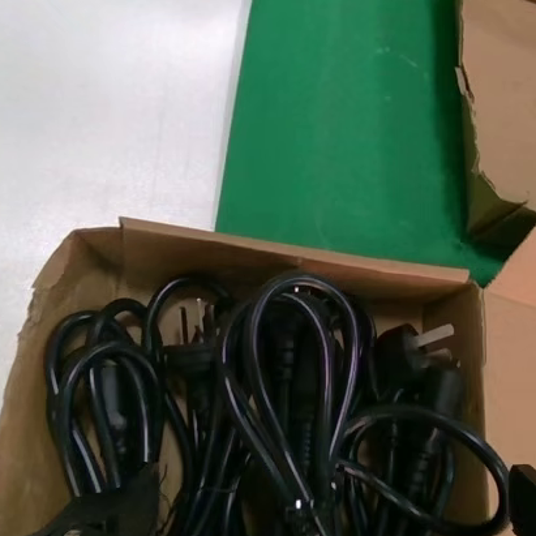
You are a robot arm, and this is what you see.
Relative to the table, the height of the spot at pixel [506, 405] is 47 mm.
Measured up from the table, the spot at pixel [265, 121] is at 0 mm.
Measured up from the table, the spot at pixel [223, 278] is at 18 mm.
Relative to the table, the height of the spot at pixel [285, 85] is 0 mm.
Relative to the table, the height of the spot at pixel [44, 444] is 19 mm.
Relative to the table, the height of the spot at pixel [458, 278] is 53 mm.
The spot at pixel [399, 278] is 48 mm above the table.
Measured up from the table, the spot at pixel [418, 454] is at 44 mm.
